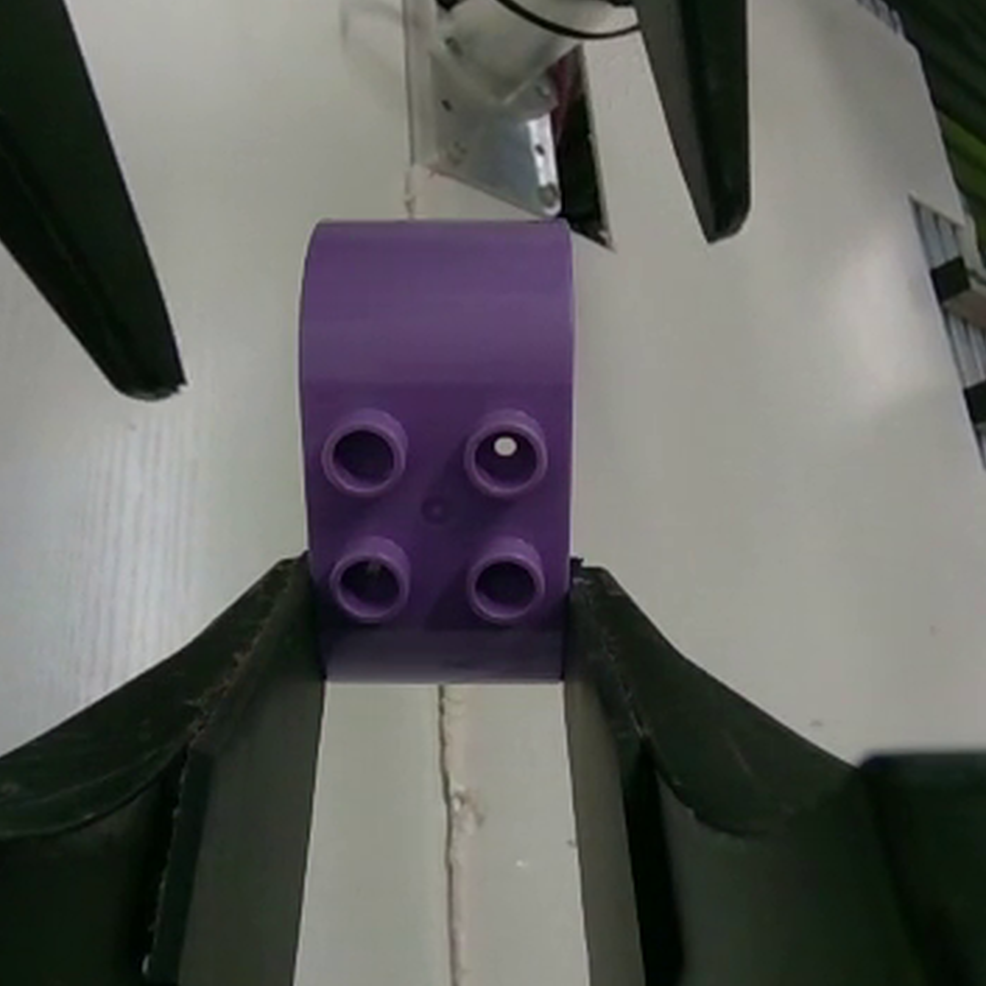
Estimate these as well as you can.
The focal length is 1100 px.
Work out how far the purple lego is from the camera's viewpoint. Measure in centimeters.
12.6

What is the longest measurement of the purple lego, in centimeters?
5.6

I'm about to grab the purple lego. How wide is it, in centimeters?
3.1

